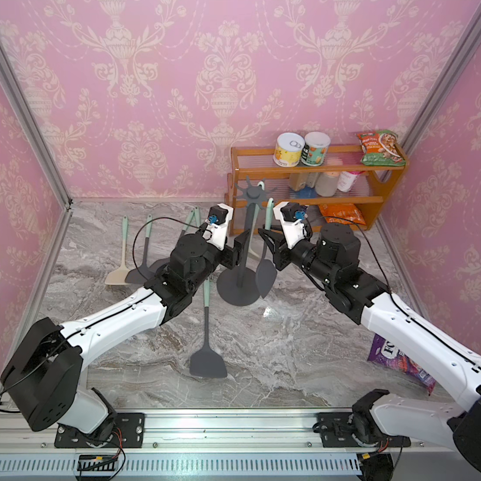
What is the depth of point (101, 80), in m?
0.91
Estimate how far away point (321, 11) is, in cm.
77.6
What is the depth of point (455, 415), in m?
0.49
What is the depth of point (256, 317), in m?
0.94
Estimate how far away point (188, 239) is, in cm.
60.7
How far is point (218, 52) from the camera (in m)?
0.85
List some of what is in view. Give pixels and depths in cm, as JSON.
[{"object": "mint beige scraper spatula", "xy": [121, 274], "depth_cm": 99.7}, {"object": "mint grey ladle", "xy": [265, 274], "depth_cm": 82.5}, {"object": "mint grey solid spatula", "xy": [208, 362], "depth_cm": 84.7}, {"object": "grey utensil rack stand", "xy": [240, 286], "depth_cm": 99.0}, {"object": "red green snack bag", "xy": [380, 149], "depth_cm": 90.2}, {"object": "aluminium base rail", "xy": [283, 442], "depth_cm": 74.6}]
